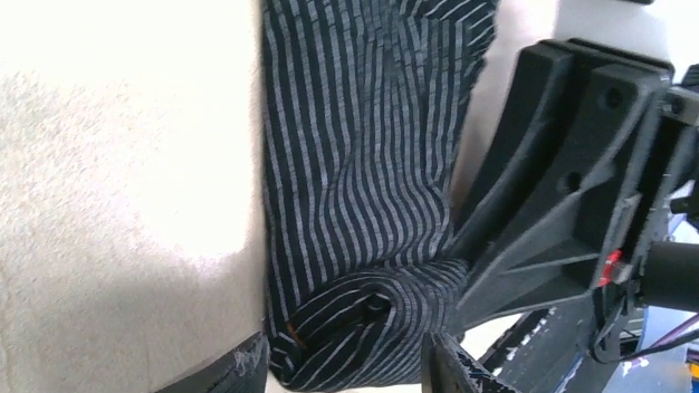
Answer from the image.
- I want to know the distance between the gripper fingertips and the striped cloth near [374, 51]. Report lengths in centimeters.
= 10.6
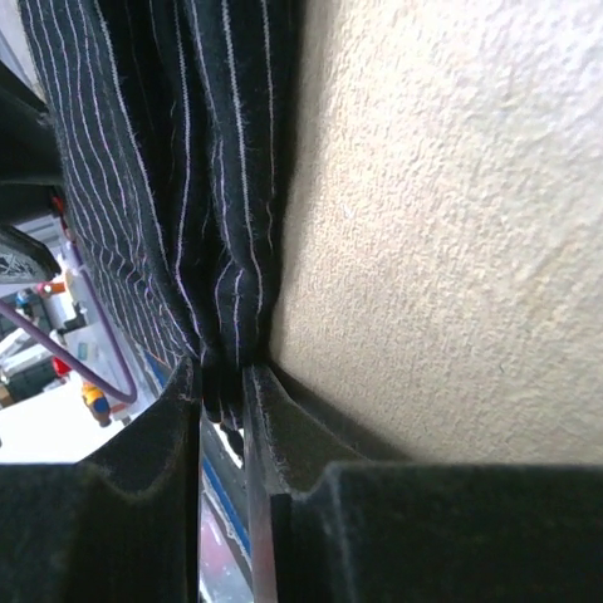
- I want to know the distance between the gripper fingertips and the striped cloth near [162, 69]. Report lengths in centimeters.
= 7.8
